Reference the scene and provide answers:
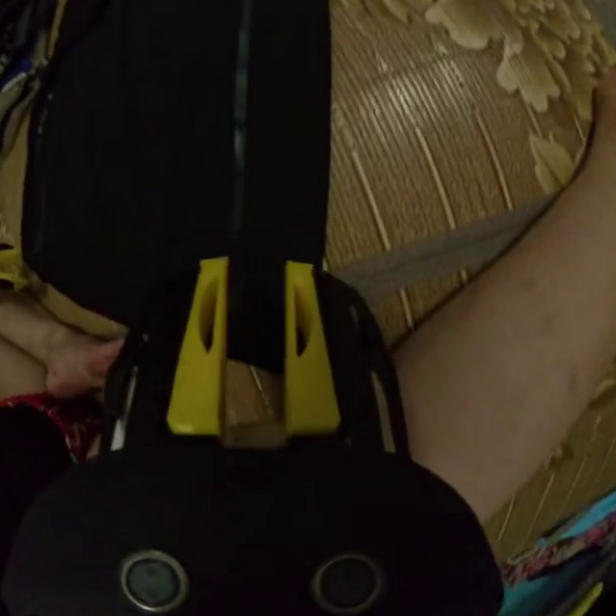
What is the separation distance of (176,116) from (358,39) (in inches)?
7.45

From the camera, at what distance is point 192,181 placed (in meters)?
0.22

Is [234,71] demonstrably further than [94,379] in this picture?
No

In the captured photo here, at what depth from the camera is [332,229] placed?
21.0 centimetres

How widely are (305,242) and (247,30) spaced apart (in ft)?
0.71

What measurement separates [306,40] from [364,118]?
92mm

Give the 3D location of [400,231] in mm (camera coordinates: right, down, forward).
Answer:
(72, -56, 197)

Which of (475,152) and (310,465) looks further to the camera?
(475,152)

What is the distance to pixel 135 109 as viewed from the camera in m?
0.21

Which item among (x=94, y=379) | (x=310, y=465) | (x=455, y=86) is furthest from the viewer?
(x=94, y=379)

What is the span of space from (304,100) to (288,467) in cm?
23.8

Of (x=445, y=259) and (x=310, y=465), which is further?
(x=445, y=259)

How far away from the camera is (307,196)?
206 millimetres

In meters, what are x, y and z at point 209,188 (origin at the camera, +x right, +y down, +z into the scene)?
(-0.089, -0.110, 0.223)

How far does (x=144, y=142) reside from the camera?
0.22 metres

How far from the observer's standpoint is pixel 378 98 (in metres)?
0.17

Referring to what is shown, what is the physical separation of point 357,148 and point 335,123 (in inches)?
1.06

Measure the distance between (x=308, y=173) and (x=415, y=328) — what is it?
0.499 ft

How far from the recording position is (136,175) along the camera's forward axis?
0.24 meters

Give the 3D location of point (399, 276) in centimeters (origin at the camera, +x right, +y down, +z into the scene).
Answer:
(7.2, -2.3, 20.8)

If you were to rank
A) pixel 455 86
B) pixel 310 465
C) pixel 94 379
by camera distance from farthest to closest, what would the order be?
pixel 94 379 > pixel 455 86 > pixel 310 465

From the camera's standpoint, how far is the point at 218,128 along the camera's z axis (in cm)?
20.3

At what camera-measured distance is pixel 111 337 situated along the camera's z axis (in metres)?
0.34
